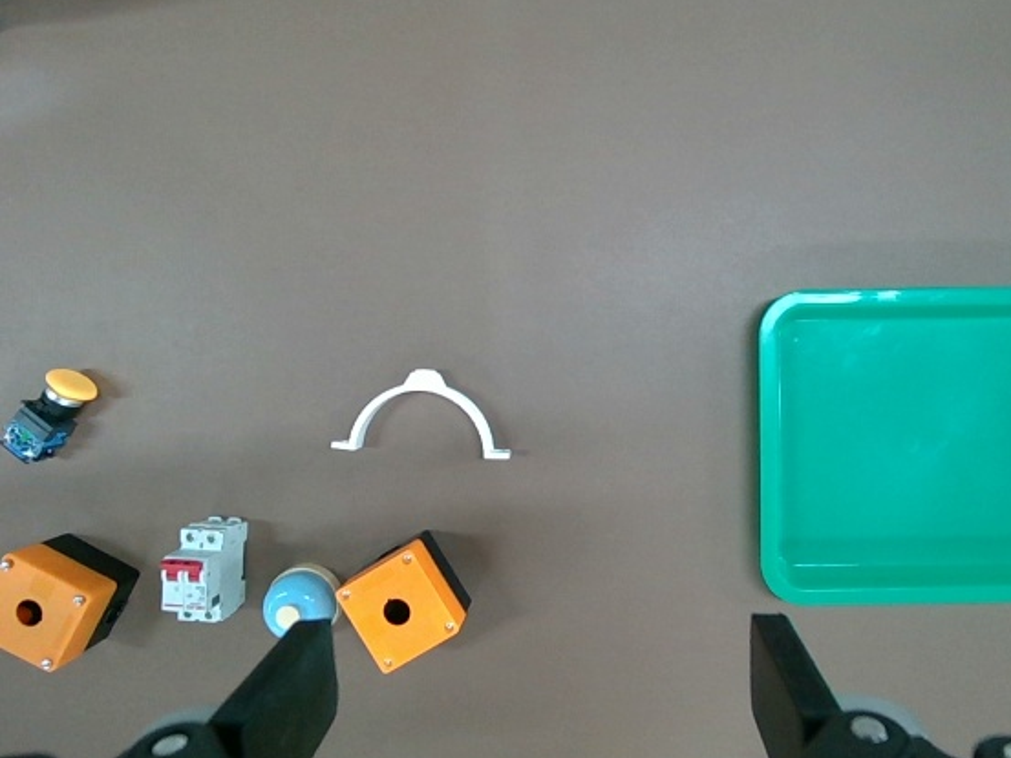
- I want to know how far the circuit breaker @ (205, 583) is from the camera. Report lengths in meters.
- 0.558 meters.
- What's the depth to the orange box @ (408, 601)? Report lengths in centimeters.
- 55.8 centimeters.
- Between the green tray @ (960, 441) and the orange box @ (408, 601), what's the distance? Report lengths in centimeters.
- 48.3 centimeters.
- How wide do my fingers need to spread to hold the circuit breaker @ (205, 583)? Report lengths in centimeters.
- 6.6 centimeters.
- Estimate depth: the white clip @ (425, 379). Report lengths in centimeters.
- 60.2 centimeters.
